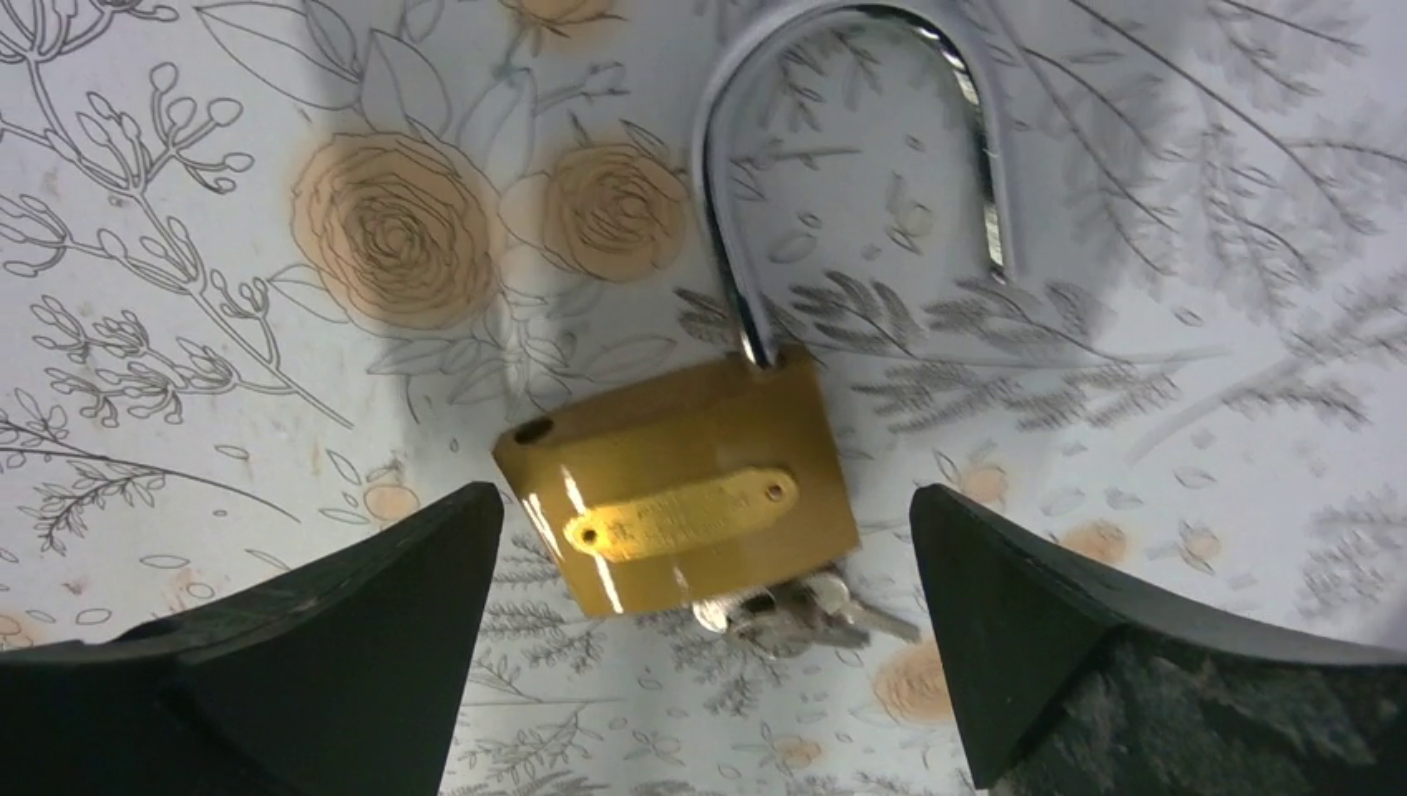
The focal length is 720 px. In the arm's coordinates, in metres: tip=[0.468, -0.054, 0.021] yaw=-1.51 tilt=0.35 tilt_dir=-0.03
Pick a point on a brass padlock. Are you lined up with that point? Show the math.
Brass padlock: pixel (681, 488)
Spot straight below the gripper: (706, 494)
Error right in the picture ≈ -0.005 m
Error up in the picture ≈ 0.005 m
Picture right, in the arm's axes = (cos(yaw), sin(yaw)) = (cos(-1.51), sin(-1.51)) = (0.061, -0.998)
Picture up, in the arm's axes = (-sin(yaw), cos(yaw)) = (0.998, 0.061)
Move = error right * picture right + error up * picture up = -0.005 * (0.061, -0.998) + 0.005 * (0.998, 0.061) = (0.005, 0.005) m
Goal = tip + move = (0.468, -0.054) + (0.005, 0.005) = (0.473, -0.049) m
Length of the move = sqrt(0.005^2 + 0.005^2) = 0.007 m
Lined up (within 0.02 m)? 0.007 < 0.02, so yes
